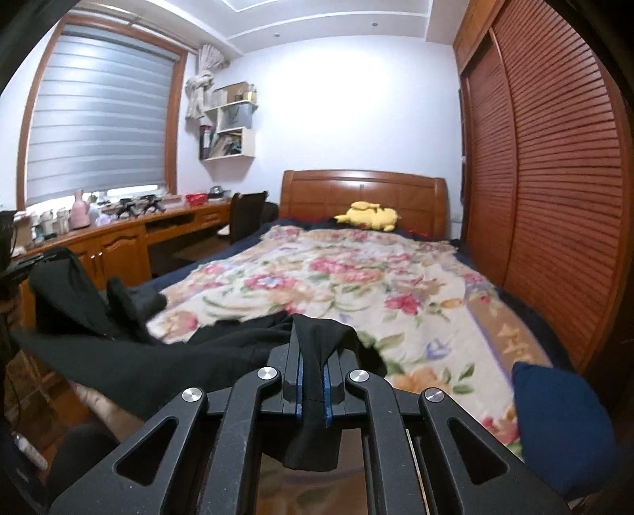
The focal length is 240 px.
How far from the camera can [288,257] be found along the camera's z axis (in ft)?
4.416

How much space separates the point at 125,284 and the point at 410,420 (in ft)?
5.331

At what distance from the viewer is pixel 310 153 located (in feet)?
6.997

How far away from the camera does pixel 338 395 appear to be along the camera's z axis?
7.3 centimetres

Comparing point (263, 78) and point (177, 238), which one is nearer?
point (177, 238)

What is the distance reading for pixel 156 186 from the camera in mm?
1825

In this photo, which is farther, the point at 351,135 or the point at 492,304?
the point at 351,135

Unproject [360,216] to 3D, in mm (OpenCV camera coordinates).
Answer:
(387, -355, 1835)

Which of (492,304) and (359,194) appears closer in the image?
(492,304)

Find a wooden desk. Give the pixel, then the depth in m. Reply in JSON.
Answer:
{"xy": [119, 242], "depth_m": 1.120}

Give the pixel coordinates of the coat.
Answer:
(119, 357)

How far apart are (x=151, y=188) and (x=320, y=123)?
5.452 ft

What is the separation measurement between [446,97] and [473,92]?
22.66 inches

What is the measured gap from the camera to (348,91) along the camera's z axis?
6.084ft

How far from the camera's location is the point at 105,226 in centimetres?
103.1

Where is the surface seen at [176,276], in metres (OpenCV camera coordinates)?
(-0.625, 0.064, 1.015)

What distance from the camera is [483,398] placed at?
0.351m

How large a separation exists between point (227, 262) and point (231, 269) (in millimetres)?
111

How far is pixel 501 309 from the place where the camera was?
1.949ft
